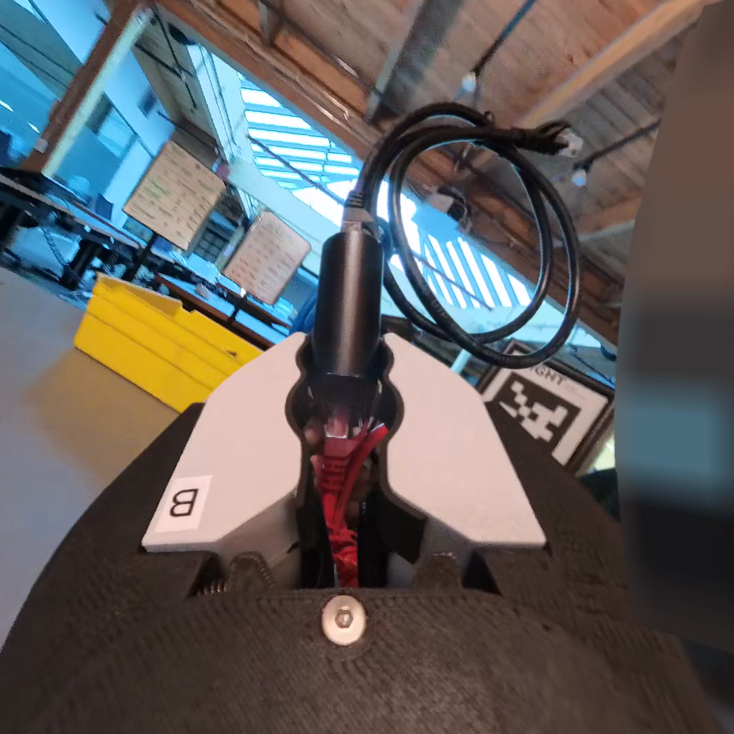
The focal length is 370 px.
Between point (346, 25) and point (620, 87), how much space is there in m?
2.37

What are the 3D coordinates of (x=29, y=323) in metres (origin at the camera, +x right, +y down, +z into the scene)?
(-0.441, -0.056, 0.458)

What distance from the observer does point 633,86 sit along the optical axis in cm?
260.0

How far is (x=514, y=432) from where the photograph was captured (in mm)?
87

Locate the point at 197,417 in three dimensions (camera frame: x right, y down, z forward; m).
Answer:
(-0.041, 0.012, 0.086)

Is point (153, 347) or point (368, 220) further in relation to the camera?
point (153, 347)

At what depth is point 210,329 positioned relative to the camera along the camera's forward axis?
2.144ft

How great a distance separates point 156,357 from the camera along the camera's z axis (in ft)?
1.52

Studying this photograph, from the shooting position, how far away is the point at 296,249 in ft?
5.09

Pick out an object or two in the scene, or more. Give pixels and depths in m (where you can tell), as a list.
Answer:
- red cord (338, 463)
- black cylindrical switch (347, 301): 0.123 m
- black cord (479, 239)

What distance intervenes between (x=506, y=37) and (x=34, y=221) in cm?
382.9

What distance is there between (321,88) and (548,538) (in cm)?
493.3

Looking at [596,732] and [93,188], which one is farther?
[93,188]

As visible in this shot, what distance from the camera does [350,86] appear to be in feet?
13.04

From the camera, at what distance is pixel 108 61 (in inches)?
138.84

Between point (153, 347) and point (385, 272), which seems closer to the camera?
point (385, 272)

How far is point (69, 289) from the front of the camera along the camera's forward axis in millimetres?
3466

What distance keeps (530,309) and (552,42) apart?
11.371ft
